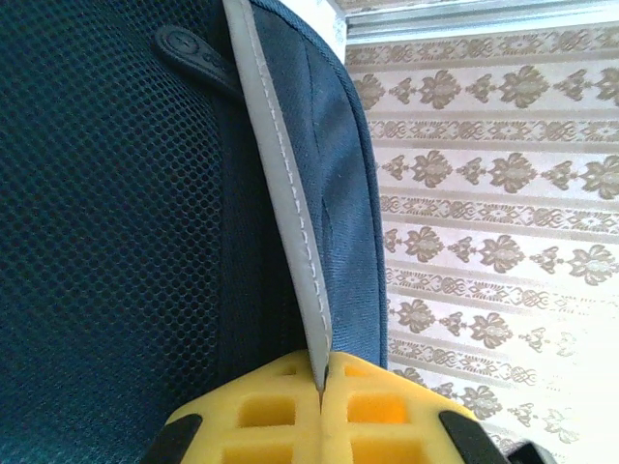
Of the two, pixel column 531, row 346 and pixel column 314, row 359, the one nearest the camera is pixel column 314, row 359.
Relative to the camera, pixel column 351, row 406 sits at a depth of 6.9 centimetres.
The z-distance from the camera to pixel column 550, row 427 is 65.5 centimetres.
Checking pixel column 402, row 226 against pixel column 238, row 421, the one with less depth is pixel column 238, row 421.
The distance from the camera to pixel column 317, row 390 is 7.0 centimetres.
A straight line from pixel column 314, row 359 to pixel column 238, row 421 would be 1.9 centimetres long.
